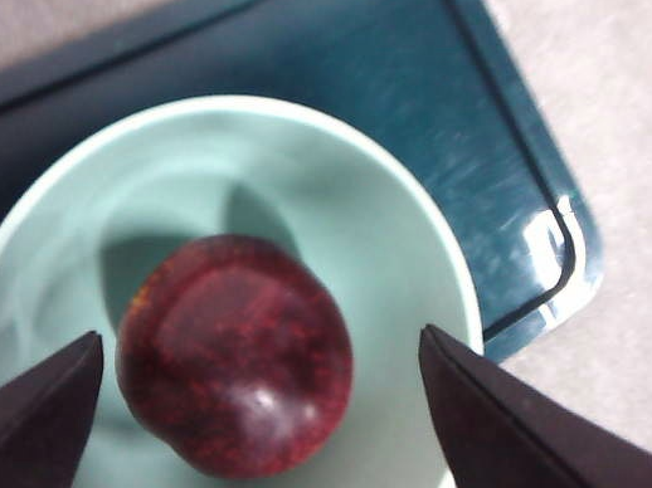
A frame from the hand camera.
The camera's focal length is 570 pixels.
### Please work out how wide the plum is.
about 6.0 centimeters

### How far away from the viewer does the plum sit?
about 12.9 centimeters

